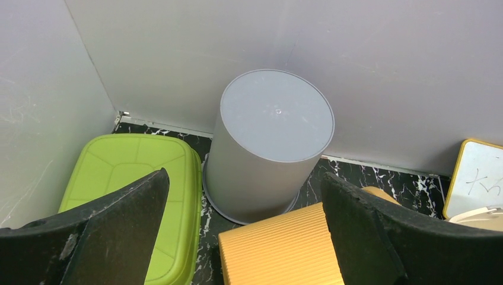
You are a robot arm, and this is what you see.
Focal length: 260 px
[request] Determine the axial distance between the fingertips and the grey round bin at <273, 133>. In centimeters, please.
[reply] Roughly 18.8 centimeters.
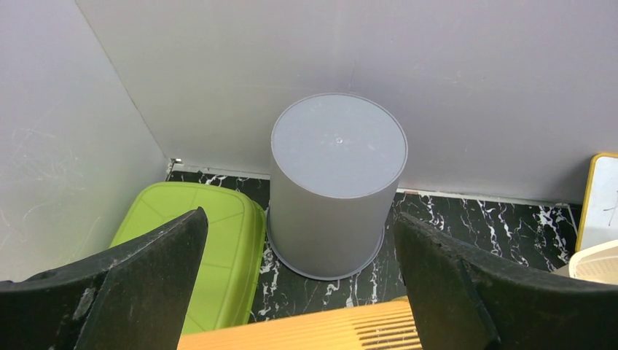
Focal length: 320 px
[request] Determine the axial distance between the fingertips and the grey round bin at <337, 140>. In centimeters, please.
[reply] Roughly 24.6 centimeters.
